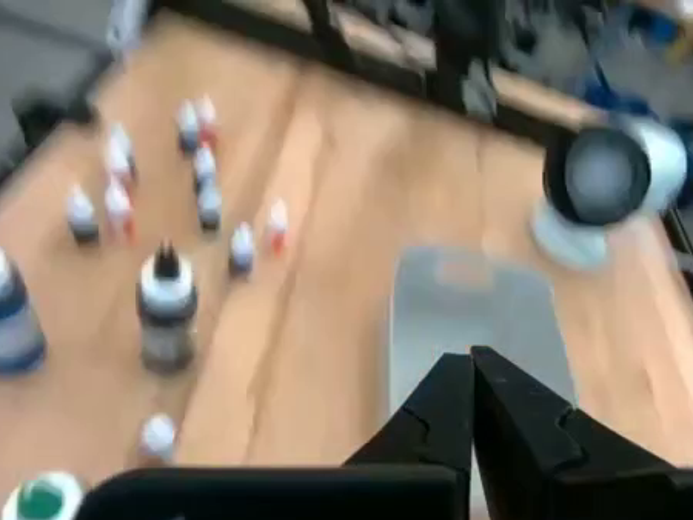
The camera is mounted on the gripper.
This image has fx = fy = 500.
Q: How much do the fingers need to go left or right to get in line with the white cap at <160, 425>?
A: left 6.5 inches
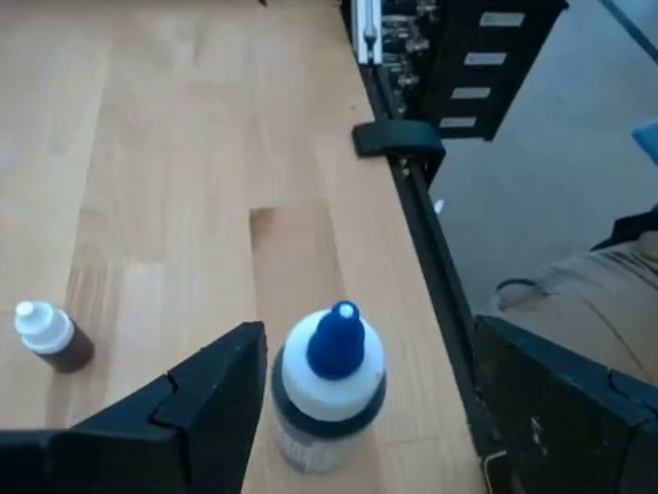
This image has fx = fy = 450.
Q: How much do the fingers need to go left or right to get in line with the blue-topped bottle?
A: left 0.4 inches
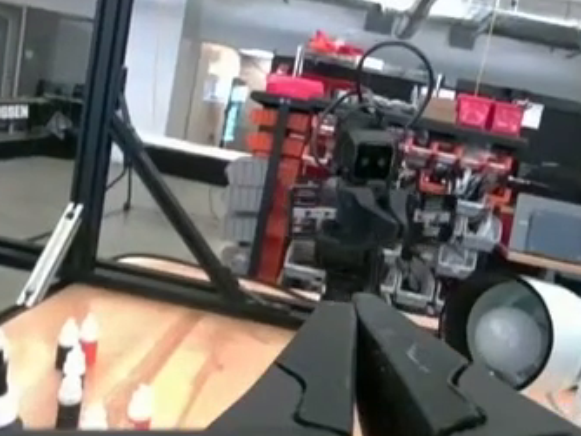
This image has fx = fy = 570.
Q: How much do the fingers need to go left or right to get in line with the white cap at <72, 381>?
A: left 7.4 inches
